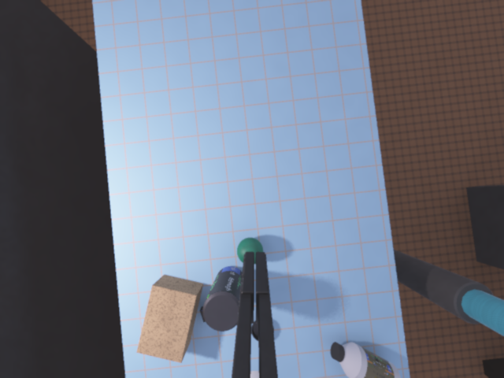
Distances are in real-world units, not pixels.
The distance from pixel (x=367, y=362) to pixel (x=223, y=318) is 31.2 centimetres.
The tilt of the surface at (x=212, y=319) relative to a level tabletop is 1°.
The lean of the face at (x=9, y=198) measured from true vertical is 0°.
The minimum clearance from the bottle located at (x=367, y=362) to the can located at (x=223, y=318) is 22.6 centimetres.
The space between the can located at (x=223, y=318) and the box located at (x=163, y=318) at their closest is 2.9 centimetres.
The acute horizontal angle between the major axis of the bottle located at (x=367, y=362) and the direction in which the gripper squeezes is 28°.
